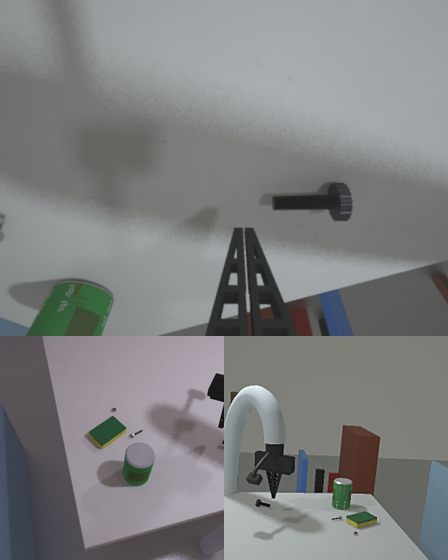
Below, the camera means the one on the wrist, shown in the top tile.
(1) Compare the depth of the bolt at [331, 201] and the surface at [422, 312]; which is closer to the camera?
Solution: the bolt at [331, 201]
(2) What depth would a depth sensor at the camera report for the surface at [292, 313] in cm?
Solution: 212.8 centimeters
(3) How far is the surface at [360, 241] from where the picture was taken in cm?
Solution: 24.2 centimeters
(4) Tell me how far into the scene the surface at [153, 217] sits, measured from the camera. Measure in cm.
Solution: 22.9 centimeters
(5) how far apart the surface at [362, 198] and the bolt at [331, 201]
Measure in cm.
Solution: 4.1 centimeters
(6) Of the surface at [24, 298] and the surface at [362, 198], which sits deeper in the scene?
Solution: the surface at [24, 298]
